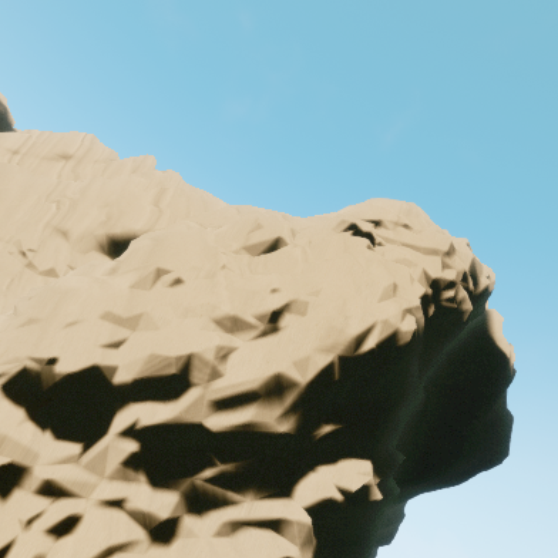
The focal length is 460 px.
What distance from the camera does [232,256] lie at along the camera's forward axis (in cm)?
1509

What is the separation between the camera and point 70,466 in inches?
456

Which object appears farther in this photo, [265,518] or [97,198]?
[97,198]

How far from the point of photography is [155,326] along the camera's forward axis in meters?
12.8

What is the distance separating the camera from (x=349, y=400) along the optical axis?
523 inches

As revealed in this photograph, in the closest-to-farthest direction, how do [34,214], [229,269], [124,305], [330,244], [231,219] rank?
[124,305], [229,269], [330,244], [231,219], [34,214]

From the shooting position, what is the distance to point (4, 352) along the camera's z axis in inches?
470

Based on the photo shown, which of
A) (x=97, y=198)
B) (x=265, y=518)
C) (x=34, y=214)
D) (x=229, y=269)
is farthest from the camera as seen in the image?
(x=97, y=198)

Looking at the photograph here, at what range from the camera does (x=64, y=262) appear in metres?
19.7

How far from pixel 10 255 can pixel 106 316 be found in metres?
10.1

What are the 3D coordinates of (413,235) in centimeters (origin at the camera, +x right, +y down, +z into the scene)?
(512, -174, 1796)

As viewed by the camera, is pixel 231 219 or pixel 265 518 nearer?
pixel 265 518

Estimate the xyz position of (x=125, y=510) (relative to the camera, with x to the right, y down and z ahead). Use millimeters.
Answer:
(-3857, 5729, 11660)

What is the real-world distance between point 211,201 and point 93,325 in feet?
42.7

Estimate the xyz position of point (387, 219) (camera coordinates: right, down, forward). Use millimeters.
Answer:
(4235, -2387, 18228)

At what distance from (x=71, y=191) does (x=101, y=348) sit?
14333 millimetres

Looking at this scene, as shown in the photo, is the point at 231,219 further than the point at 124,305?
Yes

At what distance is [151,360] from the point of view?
12.0 metres

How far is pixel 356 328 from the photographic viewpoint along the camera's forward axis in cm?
1293

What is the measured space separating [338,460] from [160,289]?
22.5ft

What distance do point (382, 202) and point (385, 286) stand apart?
21.9 ft

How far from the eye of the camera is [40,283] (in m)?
18.5

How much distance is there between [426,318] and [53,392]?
39.0 feet
